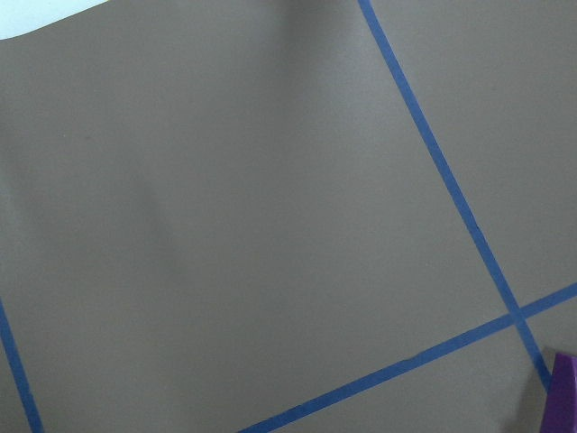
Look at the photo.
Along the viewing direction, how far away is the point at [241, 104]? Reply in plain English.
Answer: The estimated depth of the point at [241, 104] from the camera is 37.8 centimeters.
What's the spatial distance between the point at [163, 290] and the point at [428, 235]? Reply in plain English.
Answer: The point at [428, 235] lies at a distance from the point at [163, 290] of about 23.1 centimeters.
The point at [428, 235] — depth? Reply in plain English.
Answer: From where the picture was taken, the point at [428, 235] is about 36.1 centimeters away.
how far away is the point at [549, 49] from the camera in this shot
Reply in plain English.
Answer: The z-distance from the camera to the point at [549, 49] is 38.4 centimeters.
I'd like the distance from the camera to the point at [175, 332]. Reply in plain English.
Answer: The range from the camera to the point at [175, 332] is 35.1 centimeters.
